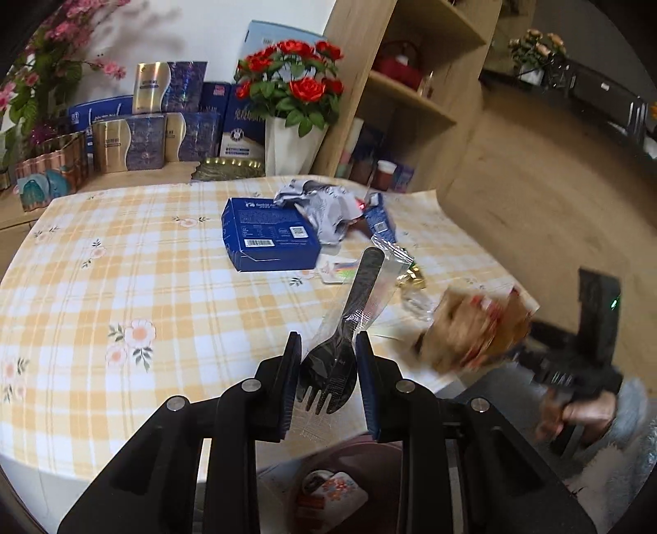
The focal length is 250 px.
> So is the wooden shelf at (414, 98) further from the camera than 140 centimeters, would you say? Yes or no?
No.
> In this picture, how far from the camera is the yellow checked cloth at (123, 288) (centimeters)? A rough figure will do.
24 centimeters, roughly.
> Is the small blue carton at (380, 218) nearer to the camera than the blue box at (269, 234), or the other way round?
The blue box is nearer the lens.
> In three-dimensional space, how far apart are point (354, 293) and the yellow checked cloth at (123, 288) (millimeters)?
The distance is about 288 millimeters.
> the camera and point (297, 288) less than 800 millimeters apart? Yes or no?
Yes.
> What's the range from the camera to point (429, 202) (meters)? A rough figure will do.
Estimated at 0.86 meters.
